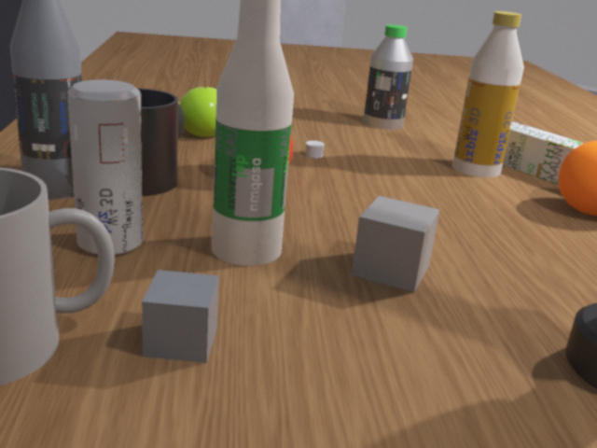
Query: i need the depth for the mug seen at [34, 273]
(Unit: inches) Leave out the unit.
Result: 14.9
Query: From the camera's point of view, how much farther is the spot at pixel [187, 68] than the bottle seen at [490, 100] (inches)? Leave out the unit.
Result: 18.2
Query: Is it the case that the cube seen at [180, 316] is closer to the camera than the spot at pixel [85, 140]? Reply YES or NO.
Result: YES
Query: Distance of the bottle seen at [490, 100] relative to the cube seen at [180, 316] (inches)? Leave out the unit.
Result: 19.6
Query: Checking: how far is the spot at pixel [499, 99] from my camera right now (inches)? Leave out the unit.
Result: 29.8
Query: Need the closer of the spot at pixel [535, 174] and the spot at pixel [278, 256] to the camera.
Result: spot at pixel [278, 256]
Query: Does the spot at pixel [23, 30] lie beyond 50 inches of the camera? Reply YES or NO.
Result: NO
